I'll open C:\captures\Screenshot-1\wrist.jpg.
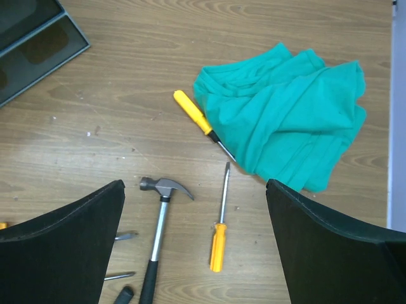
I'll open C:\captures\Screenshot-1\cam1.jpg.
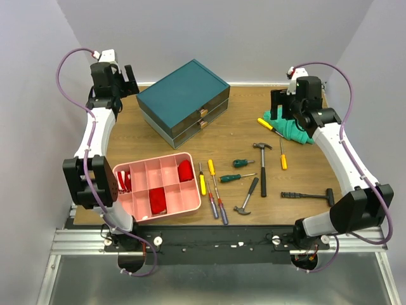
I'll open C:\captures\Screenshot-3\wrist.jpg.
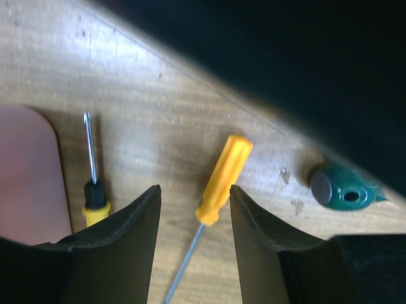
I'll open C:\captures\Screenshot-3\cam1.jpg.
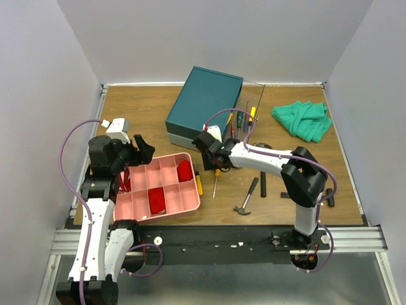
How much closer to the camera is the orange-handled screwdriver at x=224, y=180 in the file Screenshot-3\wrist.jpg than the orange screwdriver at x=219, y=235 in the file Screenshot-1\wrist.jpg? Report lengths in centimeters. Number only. 19.2
